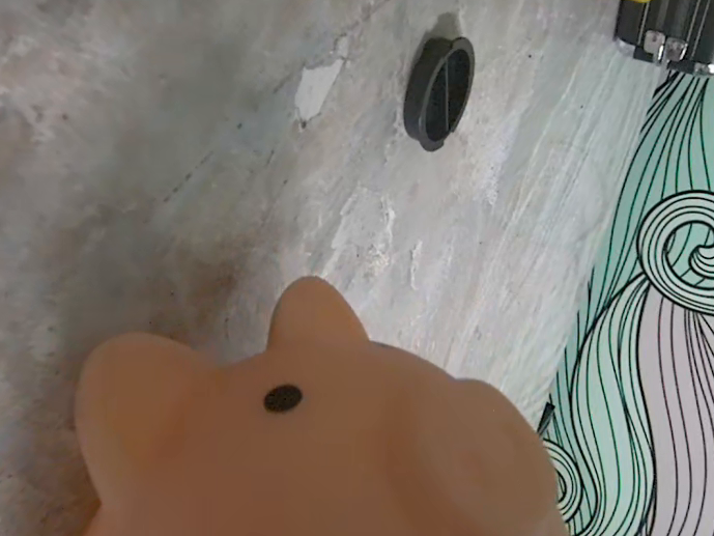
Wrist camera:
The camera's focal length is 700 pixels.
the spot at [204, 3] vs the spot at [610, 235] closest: The spot at [204, 3].
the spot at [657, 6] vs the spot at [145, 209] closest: The spot at [145, 209].
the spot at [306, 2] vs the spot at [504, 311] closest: The spot at [306, 2].
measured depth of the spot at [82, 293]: 140 millimeters.
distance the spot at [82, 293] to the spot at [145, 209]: 20 millimeters.
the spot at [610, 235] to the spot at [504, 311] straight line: 351 millimeters.
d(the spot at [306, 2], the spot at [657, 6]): 315 millimeters.
